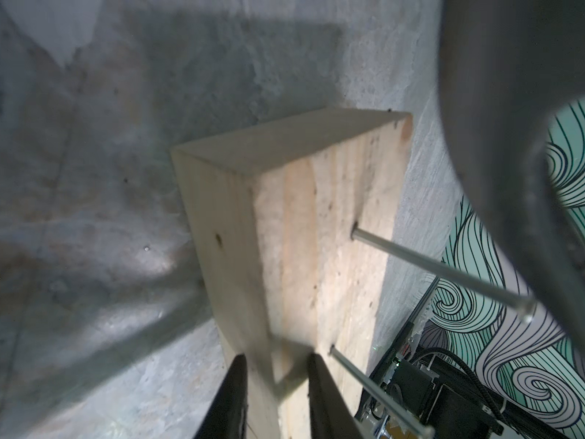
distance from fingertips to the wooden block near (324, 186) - 6.8 cm
